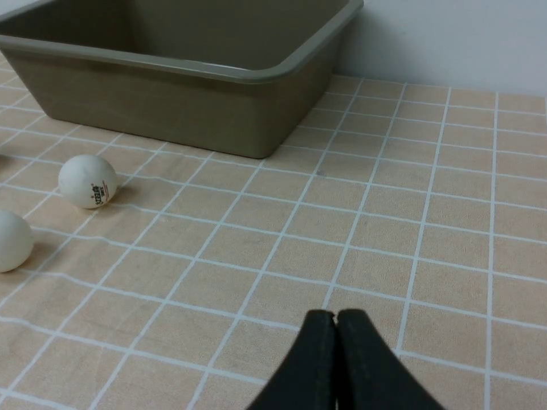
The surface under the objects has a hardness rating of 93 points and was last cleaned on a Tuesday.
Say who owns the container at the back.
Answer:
Can't tell from the photo
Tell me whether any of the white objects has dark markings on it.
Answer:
Yes, one of them has dark printing on its side.
How much distance lies between the point at (203, 331) and the point at (163, 373), point to point (centimeters)? Round it.
Answer:
Approximately 3 centimeters.
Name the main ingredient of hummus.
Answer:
Chickpeas
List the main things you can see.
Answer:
An olive-brown tub, two white balls, a tan surface with pale grid lines, black gripper fingers
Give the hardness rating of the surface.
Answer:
93 points
